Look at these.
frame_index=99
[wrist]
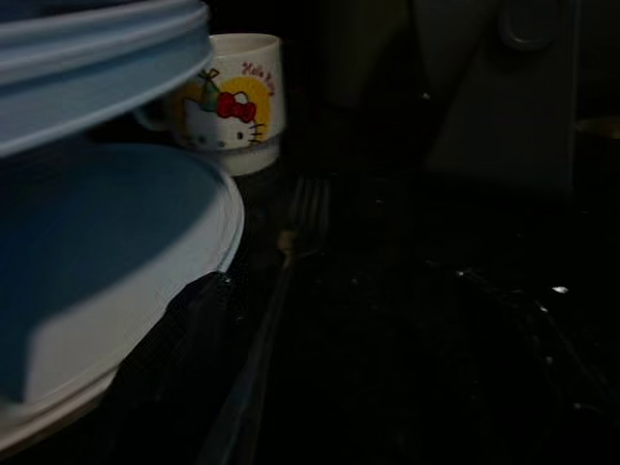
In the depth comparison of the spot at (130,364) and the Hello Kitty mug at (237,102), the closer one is the spot at (130,364).
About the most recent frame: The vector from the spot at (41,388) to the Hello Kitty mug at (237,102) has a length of 19.1 cm.
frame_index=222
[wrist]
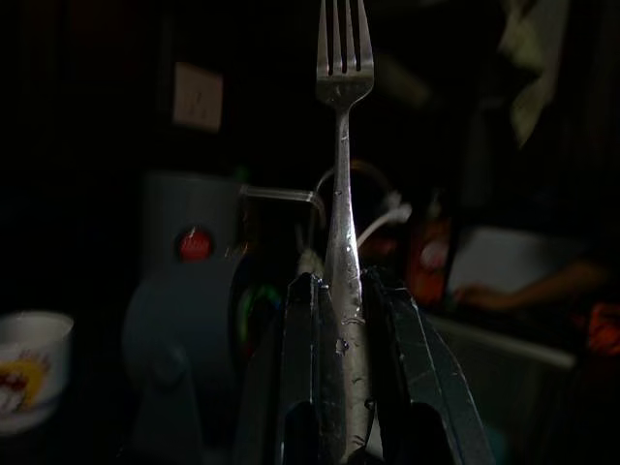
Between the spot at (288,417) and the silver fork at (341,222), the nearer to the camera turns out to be the spot at (288,417).
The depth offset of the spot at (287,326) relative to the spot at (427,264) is -87.4 cm.
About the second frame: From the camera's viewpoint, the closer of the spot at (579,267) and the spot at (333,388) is the spot at (333,388).
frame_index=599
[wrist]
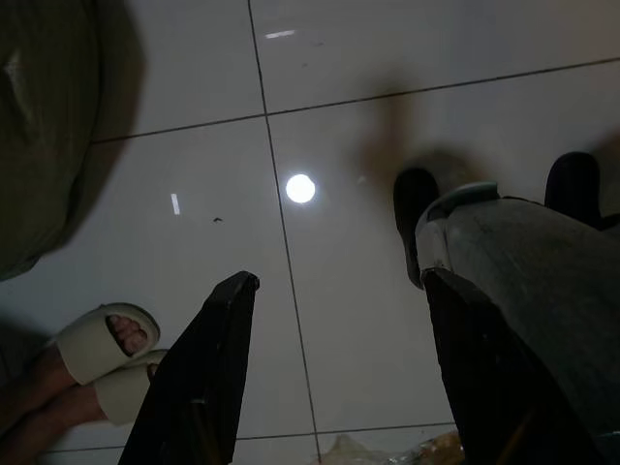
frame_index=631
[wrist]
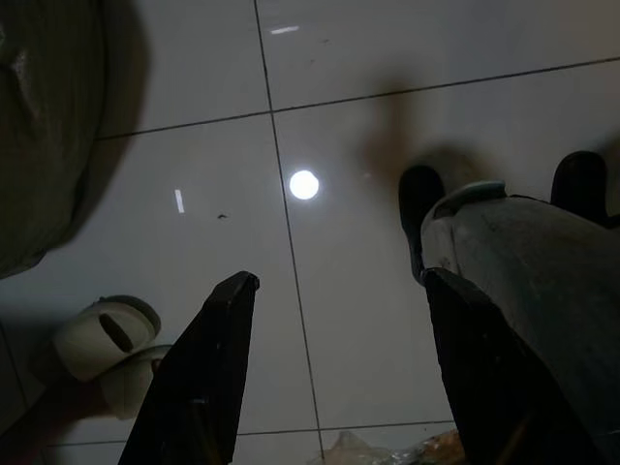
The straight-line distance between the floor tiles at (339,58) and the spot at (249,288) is 56.3 cm.
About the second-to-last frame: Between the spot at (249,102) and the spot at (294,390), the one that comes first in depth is the spot at (249,102).
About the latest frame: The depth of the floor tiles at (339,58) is 59.4 cm.
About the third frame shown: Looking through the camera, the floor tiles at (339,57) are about 59.6 cm away.
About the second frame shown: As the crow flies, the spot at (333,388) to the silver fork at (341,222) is 5.1 cm.
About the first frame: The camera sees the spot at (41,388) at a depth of 12.9 cm.
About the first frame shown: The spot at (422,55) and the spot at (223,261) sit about 16.7 cm from each other.
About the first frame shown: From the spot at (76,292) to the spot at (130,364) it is 11.8 cm.
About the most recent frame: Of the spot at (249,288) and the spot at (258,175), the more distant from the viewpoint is the spot at (258,175).
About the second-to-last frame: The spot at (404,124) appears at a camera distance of 60.5 cm.
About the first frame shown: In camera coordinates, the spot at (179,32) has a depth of 14.1 cm.
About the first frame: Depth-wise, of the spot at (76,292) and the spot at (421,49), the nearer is the spot at (76,292).
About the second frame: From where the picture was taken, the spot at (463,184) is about 94.6 cm away.
